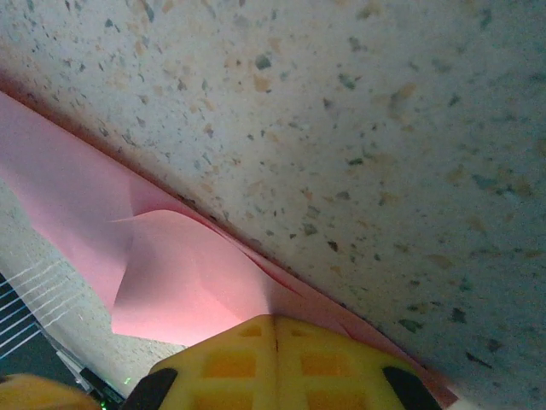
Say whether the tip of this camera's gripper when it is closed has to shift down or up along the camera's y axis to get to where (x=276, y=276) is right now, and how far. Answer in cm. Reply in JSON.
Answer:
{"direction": "up", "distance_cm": 1.8}

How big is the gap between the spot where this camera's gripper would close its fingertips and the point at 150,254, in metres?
0.053

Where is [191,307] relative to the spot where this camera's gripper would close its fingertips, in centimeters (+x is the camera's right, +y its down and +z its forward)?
(-3.1, 0.1, 2.5)

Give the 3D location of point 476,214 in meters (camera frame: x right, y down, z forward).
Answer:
(0.028, 0.001, 0.046)

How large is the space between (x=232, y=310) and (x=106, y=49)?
0.077 meters

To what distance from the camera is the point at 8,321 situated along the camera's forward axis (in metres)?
0.575

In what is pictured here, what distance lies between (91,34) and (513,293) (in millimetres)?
98

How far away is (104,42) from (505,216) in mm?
85

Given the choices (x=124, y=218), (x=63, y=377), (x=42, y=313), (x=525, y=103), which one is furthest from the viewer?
(x=63, y=377)

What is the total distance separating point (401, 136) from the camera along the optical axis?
0.047 meters

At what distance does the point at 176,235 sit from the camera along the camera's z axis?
0.320 ft

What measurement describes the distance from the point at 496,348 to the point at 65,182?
0.146m

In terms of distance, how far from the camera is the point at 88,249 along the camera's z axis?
0.154 metres

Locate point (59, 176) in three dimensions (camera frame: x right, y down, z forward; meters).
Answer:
(-0.085, -0.013, 0.131)

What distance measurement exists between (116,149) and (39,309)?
470mm

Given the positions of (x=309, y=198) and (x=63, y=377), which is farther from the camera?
(x=63, y=377)

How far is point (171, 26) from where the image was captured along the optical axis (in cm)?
6.1

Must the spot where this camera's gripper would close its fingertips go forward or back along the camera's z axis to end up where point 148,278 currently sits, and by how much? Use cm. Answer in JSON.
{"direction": "forward", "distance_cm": 3.3}

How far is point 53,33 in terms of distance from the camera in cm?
8.6

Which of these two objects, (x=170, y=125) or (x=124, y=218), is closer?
(x=170, y=125)

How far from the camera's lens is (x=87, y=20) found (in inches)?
2.95

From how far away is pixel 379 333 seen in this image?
7.0 centimetres

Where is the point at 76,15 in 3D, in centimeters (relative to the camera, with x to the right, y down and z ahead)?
(-4.6, -4.5, 7.6)

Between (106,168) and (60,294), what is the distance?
0.237m

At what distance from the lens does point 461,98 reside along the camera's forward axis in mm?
40

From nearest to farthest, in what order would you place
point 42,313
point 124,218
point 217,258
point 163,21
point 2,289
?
point 163,21, point 217,258, point 124,218, point 42,313, point 2,289
